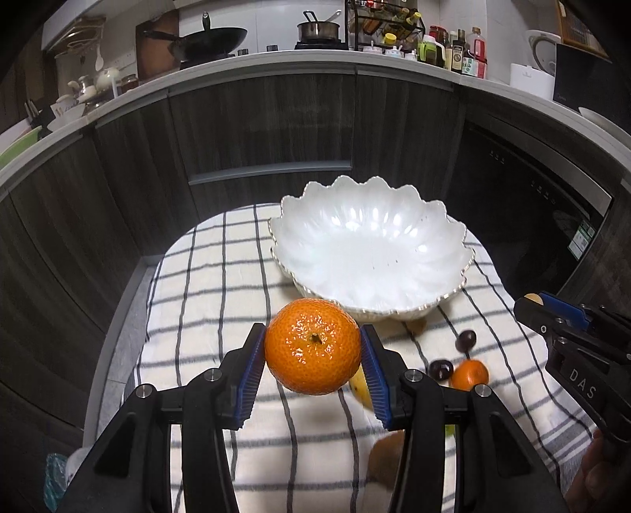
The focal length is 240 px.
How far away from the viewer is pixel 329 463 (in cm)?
17.3

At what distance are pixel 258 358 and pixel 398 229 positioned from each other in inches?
14.44

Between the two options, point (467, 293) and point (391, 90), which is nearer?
point (467, 293)

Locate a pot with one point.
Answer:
(317,29)

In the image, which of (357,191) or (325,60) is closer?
(357,191)

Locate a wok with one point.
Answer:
(215, 40)

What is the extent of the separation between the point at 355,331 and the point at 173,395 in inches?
3.14

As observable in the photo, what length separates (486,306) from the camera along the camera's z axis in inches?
11.49

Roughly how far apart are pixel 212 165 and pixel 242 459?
82.7 cm

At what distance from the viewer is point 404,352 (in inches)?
10.12

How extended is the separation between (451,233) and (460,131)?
635 mm

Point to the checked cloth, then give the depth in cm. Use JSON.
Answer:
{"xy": [205, 308], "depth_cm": 30.4}

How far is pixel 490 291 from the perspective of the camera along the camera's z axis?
1.019 feet

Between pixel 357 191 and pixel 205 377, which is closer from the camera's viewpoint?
pixel 205 377

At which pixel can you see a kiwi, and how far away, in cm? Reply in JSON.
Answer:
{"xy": [389, 457], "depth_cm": 14.4}

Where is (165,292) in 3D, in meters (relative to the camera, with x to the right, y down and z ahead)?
(-0.225, 0.037, 0.322)

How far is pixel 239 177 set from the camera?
780 mm

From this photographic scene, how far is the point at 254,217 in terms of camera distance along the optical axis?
0.453 metres

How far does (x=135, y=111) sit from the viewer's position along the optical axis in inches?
20.47

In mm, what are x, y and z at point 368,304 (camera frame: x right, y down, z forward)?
(70, 45, 299)

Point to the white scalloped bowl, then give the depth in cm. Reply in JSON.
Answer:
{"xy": [370, 257], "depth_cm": 36.1}

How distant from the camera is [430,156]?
0.762 metres

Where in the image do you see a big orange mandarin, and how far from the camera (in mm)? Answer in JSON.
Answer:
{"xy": [312, 351], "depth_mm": 94}
